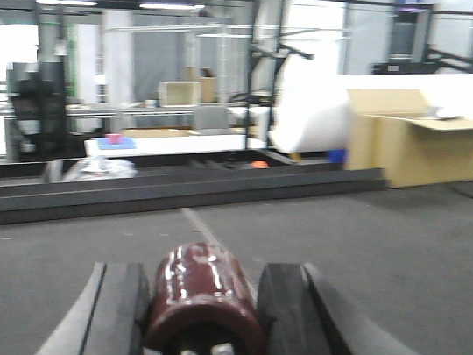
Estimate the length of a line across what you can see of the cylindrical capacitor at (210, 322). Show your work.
True size ≈ 2.4 cm
Opposite edges: (149, 322), (257, 322)
Apparent size = 257 - 149 = 108 px
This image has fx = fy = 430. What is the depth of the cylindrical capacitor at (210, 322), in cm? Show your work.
Distance from the camera = focal length · true size / apparent size = 430 · 2.4 / 108 = 9.6 cm
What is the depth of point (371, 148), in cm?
150.0
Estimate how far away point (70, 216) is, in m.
1.159
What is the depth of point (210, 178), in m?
1.509
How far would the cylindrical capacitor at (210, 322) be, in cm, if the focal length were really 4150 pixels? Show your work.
Distance from the camera = focal length · true size / apparent size = 4150 · 2.4 / 108 = 92.2 cm
